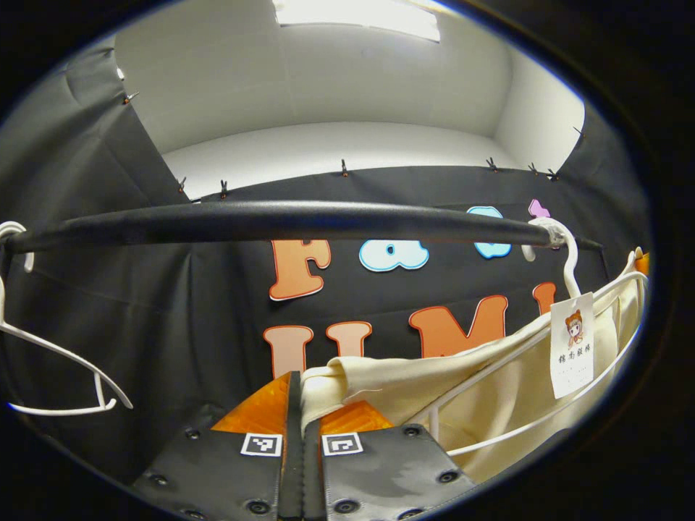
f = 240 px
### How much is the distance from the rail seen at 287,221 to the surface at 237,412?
approximately 9.9 centimetres

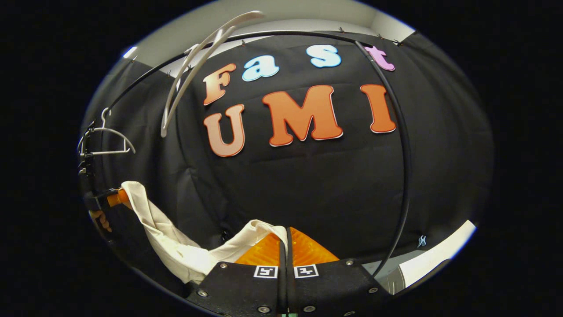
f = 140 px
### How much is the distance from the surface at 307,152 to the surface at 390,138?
approximately 48.7 centimetres

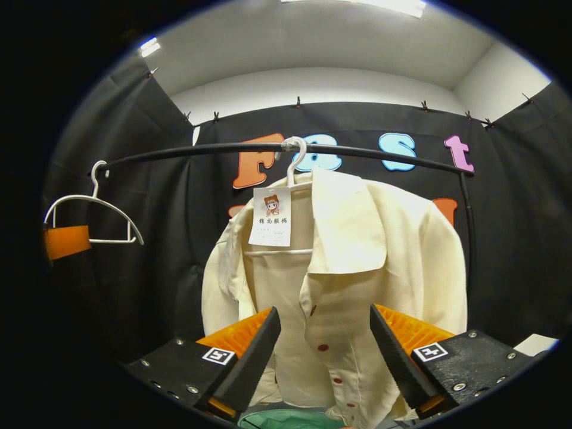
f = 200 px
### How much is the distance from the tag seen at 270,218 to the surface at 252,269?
approximately 10.7 centimetres

